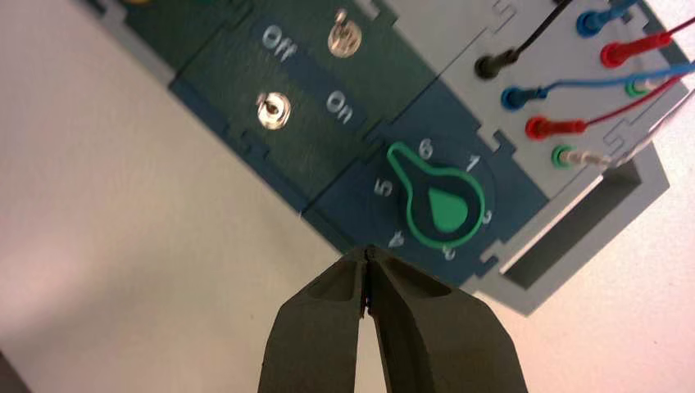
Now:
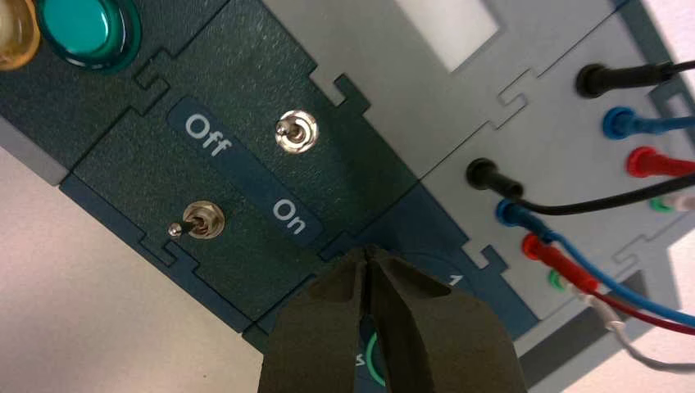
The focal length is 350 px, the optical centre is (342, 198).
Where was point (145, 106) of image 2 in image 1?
[235, 23]
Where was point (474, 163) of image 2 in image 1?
[480, 58]
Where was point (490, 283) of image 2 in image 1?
[503, 165]
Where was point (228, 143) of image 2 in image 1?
[294, 48]
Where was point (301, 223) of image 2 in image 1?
[348, 113]
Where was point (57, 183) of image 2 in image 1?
[169, 86]
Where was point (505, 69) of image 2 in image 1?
out of view
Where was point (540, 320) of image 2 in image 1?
[550, 199]
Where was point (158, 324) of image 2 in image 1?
[213, 263]
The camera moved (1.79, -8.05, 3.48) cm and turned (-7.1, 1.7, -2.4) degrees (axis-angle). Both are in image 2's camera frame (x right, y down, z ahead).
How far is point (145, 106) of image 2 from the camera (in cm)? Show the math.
Same point in image 1: (235, 23)
Lens distortion: small
Corrected for the turn = (235, 23) rotated by (7.1, -1.7, 2.4) degrees = (224, -42)
Parallax in y = -42 - 106 = -148 px
Pixels from centre = -42 - 198 = -240 px
Depth = (focal length * move down - pixels from centre * move ahead) / parallax = (350 * (-8.05) - (-240) * 3.48) / (-148) = (-2817.5 - (-835.2)) / (-148) = -1982.3 / (-148) = 13.4 cm
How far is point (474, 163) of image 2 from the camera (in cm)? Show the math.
Same point in image 1: (480, 58)
Lens distortion: small
Corrected for the turn = (480, 58) rotated by (7.1, -1.7, 2.4) degrees = (483, 13)
Parallax in y = 13 - 163 = -150 px
Pixels from centre = 13 - 198 = -185 px
Depth = (focal length * move down - pixels from centre * move ahead) / parallax = (350 * (-8.05) - (-185) * 3.48) / (-150) = (-2817.5 - (-643.8)) / (-150) = -2173.7 / (-150) = 14.5 cm
